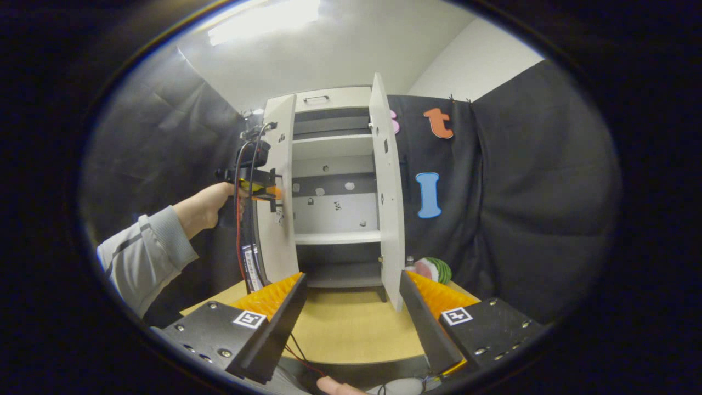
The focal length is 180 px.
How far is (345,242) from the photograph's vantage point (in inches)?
24.91

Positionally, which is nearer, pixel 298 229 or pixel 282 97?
pixel 282 97

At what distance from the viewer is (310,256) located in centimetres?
94.3

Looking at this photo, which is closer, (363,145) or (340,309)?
(340,309)

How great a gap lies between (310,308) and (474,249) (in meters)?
1.12

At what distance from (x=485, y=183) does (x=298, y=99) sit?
122.6 centimetres

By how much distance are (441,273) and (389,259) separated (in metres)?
0.44

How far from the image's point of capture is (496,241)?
82.7 centimetres

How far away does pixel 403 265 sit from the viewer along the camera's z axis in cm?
37.9

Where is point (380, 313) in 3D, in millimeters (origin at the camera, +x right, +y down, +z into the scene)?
(108, 484, 538)

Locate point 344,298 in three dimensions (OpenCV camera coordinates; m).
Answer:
(-0.034, 0.497, 0.687)

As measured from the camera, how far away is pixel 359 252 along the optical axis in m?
0.95

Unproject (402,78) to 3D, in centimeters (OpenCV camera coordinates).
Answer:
(69.3, -191.6, 175.5)

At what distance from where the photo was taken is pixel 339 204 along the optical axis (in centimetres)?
91.5

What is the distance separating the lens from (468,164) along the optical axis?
92.9 cm

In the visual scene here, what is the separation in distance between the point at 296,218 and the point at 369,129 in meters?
0.68

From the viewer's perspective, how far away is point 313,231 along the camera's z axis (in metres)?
0.91

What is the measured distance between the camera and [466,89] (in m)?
0.93

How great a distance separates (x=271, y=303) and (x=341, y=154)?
0.86 m

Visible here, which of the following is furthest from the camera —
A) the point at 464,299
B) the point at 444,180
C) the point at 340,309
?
the point at 444,180

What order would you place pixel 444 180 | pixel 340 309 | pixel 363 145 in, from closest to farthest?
pixel 340 309 → pixel 363 145 → pixel 444 180

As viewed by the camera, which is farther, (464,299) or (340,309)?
(340,309)

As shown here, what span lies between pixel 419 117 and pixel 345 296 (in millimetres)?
1275
